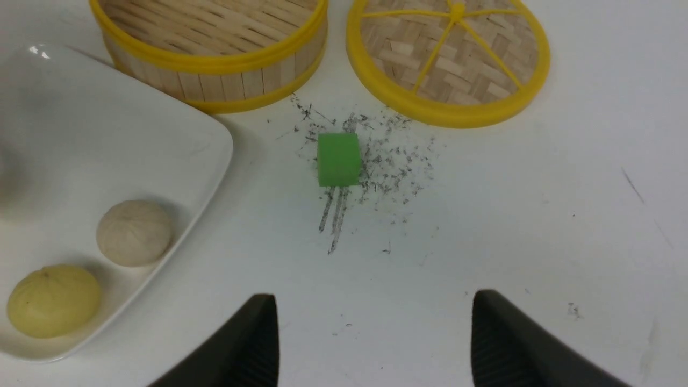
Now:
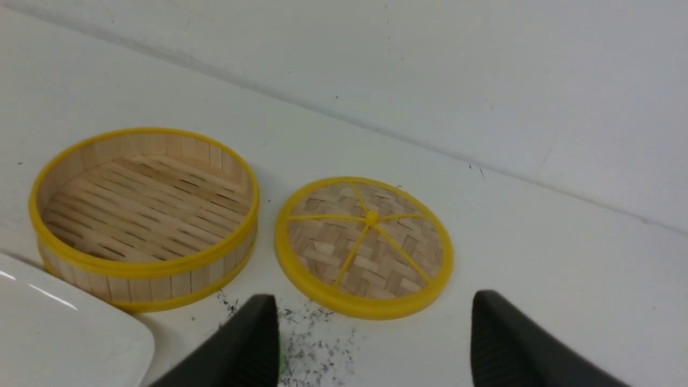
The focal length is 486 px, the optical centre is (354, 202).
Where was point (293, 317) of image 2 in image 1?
[369, 123]
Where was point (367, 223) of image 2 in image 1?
[452, 20]
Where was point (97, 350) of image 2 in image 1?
[177, 147]
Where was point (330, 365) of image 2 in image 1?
[408, 171]
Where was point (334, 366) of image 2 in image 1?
[412, 172]
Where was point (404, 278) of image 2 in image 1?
[492, 83]
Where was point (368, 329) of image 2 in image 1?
[449, 136]
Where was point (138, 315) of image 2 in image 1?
[215, 115]
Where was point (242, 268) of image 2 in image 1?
[314, 71]
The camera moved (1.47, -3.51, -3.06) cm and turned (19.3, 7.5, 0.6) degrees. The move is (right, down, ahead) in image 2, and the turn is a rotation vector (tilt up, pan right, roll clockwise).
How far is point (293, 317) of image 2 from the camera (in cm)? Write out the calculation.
In image 1: (369, 123)
Lens distortion: small
With the camera's turn undone = (369, 123) rotated by (-19.3, -7.5, -0.6) degrees = (305, 289)
Disparity in y = 289 - 317 = -28 px
Pixels from centre = 289 - 202 = 87 px
Depth = (focal length * move down - pixels from centre * move ahead) / disparity = (486 * (-3.51) - 87 * (-3.06)) / (-28) = (-1705.86 - (-266.22)) / (-28) = -1439.64 / (-28) = 51.4 cm
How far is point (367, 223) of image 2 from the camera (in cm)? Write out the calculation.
In image 1: (452, 20)
Lens distortion: small
With the camera's turn undone = (452, 20) rotated by (-19.3, -7.5, -0.6) degrees = (382, 193)
Disparity in y = 193 - 223 = -30 px
Pixels from centre = 193 - 202 = -9 px
Depth = (focal length * move down - pixels from centre * move ahead) / disparity = (486 * (-3.51) - (-9) * (-3.06)) / (-30) = (-1705.86 - 27.54) / (-30) = -1733.4 / (-30) = 57.8 cm
